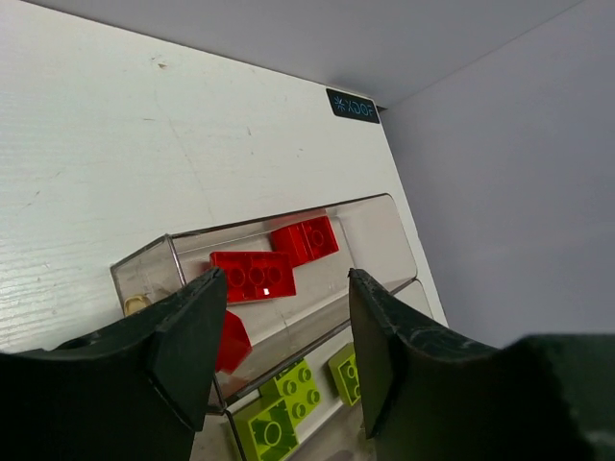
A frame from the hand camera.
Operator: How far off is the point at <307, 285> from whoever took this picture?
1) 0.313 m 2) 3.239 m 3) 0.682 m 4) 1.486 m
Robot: 1
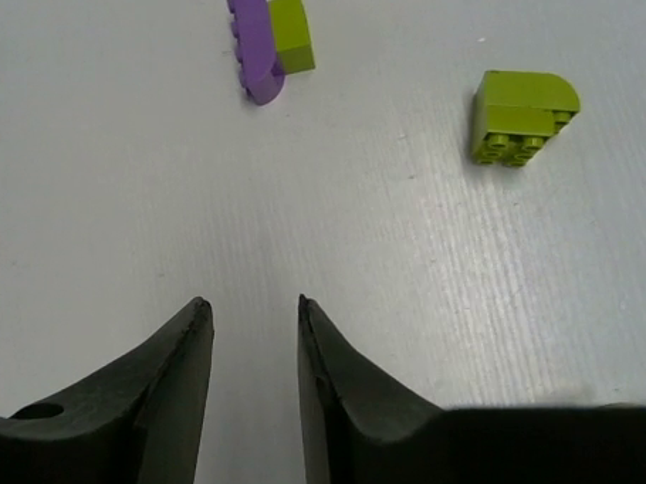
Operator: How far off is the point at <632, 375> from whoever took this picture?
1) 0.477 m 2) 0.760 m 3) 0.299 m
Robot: 3
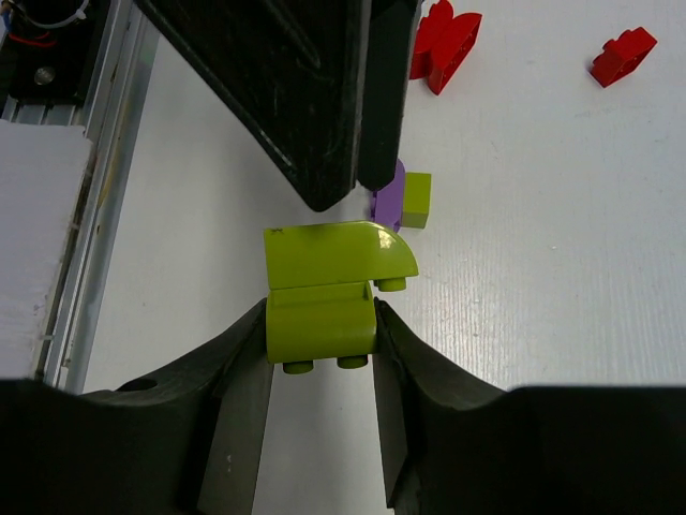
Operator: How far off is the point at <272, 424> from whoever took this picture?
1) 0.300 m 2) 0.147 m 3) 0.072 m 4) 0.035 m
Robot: 1
